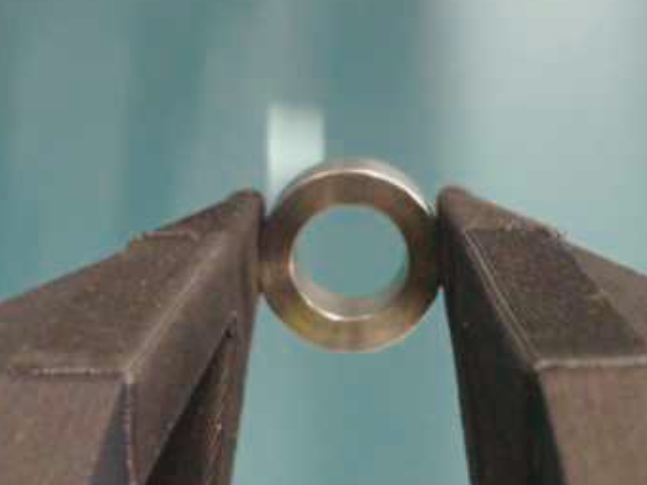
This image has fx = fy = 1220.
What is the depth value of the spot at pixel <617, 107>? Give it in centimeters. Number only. 27.9
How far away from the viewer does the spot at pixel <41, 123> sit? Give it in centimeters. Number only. 27.9
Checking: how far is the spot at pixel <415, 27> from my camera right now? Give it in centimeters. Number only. 28.6
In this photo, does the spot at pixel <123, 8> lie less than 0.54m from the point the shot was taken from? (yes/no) yes
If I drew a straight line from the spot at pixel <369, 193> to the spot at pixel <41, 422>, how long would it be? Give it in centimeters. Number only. 8.6
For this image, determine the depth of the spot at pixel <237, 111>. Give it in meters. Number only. 0.280
